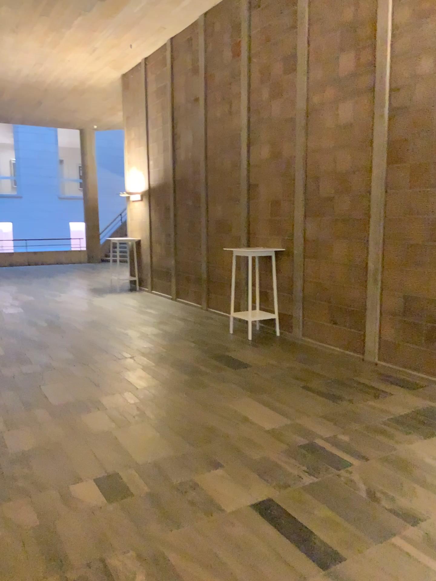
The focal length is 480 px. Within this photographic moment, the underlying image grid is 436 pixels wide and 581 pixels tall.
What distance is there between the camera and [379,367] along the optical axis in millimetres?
4934

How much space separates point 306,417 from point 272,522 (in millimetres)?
1361

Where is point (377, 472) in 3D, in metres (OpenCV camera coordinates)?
(0.98, 1.15, 2.95)

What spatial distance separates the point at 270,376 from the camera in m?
4.72

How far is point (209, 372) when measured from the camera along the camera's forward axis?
15.9ft

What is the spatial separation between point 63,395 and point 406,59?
4.43m

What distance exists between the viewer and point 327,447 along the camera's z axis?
3283 millimetres

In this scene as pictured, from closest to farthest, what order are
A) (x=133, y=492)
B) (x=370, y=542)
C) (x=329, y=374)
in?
(x=370, y=542) → (x=133, y=492) → (x=329, y=374)

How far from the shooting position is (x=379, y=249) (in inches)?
193

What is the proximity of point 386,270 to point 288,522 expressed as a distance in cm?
308

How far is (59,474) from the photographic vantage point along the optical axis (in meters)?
2.93

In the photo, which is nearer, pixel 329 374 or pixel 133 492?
pixel 133 492

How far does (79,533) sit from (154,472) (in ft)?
2.13

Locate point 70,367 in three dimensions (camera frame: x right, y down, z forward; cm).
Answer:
(-150, 85, 492)

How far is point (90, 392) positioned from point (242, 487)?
6.47ft

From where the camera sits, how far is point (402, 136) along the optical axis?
461cm

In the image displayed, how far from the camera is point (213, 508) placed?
2604 millimetres

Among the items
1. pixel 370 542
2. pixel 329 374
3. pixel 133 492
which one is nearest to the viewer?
pixel 370 542

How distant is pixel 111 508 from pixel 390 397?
8.63 feet

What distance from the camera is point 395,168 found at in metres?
4.70

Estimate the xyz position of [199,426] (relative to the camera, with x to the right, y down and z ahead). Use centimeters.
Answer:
(-13, 107, 360)
